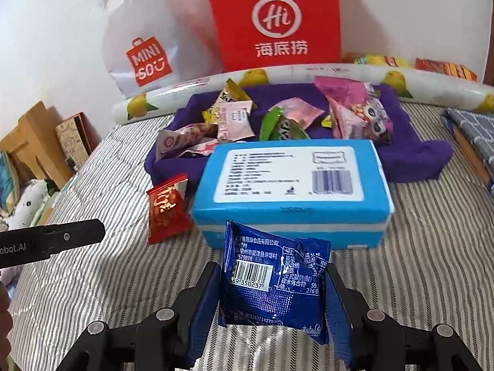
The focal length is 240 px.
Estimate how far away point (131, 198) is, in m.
0.288
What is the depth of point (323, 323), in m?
0.097
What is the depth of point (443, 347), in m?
0.051
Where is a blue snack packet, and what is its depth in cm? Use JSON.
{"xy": [273, 280], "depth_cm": 10.1}
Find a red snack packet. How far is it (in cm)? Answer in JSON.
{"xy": [168, 220], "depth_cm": 23.2}
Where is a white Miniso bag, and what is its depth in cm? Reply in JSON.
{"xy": [151, 49], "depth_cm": 34.8}
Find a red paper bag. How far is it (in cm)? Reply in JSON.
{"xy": [275, 10], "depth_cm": 31.4}
